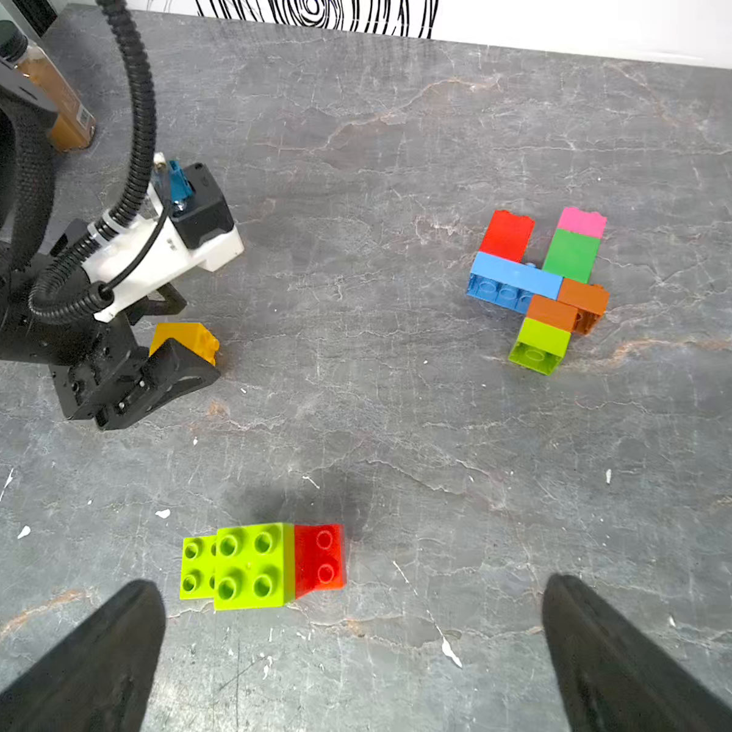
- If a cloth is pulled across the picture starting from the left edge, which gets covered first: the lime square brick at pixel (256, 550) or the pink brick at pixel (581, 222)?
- The lime square brick.
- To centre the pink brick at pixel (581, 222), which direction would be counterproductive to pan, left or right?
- Left.
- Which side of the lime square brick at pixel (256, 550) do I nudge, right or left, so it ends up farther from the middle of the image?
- Right.
